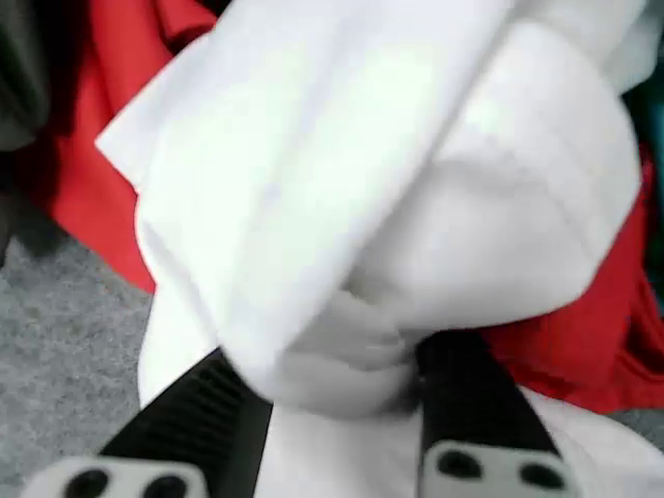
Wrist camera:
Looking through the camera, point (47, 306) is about 15.1cm away.
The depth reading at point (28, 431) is 16.5cm.
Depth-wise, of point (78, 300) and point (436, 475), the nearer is point (436, 475).
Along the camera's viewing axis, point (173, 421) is 8.8cm out.
